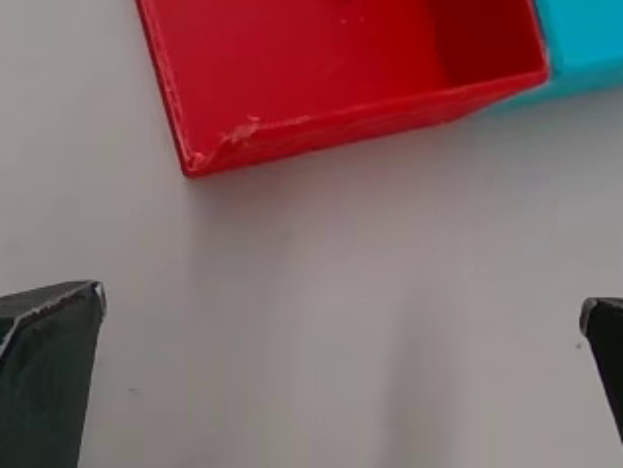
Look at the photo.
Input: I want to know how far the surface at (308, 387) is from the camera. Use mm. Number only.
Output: 159
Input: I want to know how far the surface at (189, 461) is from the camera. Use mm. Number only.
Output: 147
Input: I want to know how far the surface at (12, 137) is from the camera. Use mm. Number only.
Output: 143
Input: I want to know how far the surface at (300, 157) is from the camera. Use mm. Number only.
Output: 168
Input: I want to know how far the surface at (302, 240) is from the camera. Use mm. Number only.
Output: 165
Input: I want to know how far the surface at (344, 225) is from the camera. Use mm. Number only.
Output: 170
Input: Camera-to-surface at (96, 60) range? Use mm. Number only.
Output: 153
